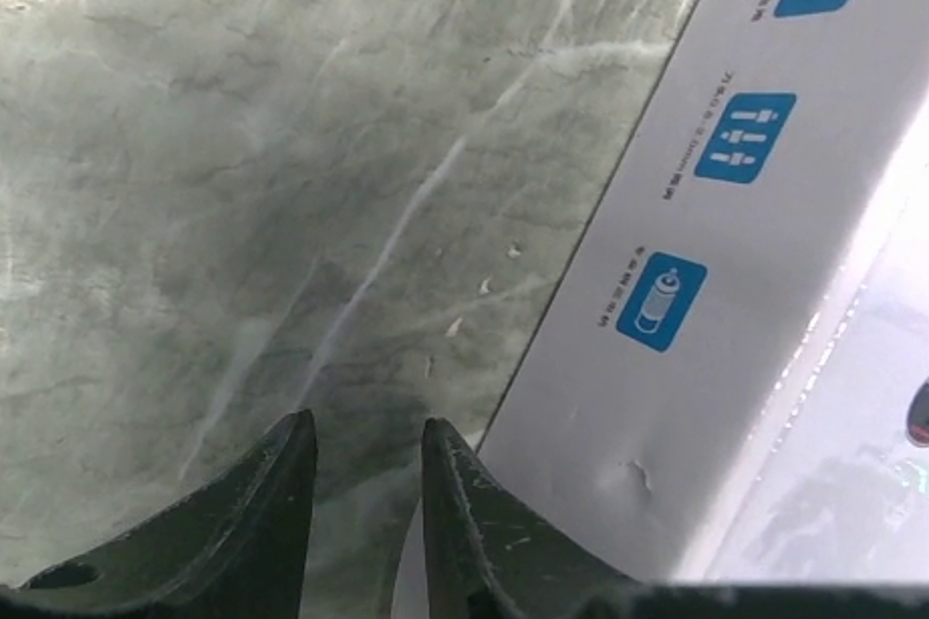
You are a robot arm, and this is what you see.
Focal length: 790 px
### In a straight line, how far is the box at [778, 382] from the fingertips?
0.072 meters

